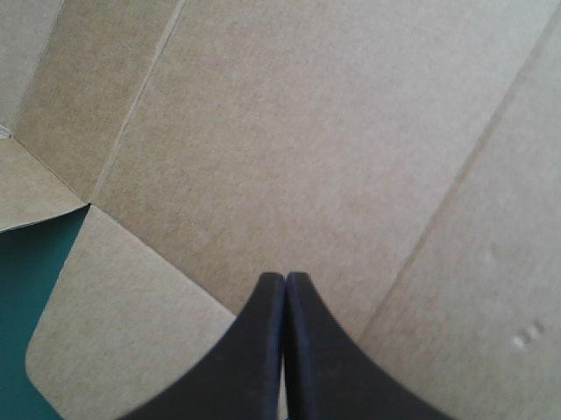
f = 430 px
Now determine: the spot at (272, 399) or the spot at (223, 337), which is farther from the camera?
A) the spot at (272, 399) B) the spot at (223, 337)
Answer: B
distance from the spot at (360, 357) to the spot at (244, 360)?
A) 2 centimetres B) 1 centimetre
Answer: A
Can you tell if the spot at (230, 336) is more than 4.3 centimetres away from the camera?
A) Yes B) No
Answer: A
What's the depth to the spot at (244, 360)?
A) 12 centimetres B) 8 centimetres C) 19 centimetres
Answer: B
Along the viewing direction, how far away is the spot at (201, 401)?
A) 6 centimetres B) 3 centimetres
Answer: A
